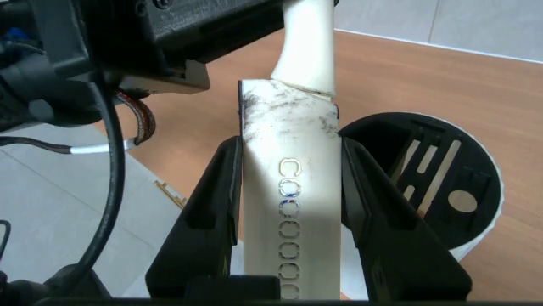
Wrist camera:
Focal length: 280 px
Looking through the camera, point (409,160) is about 254 mm away.
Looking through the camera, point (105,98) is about 135 mm away.
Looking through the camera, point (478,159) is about 235 mm away.
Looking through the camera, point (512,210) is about 379 mm away.
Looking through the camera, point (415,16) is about 592 mm away.
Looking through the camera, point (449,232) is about 205 mm away.
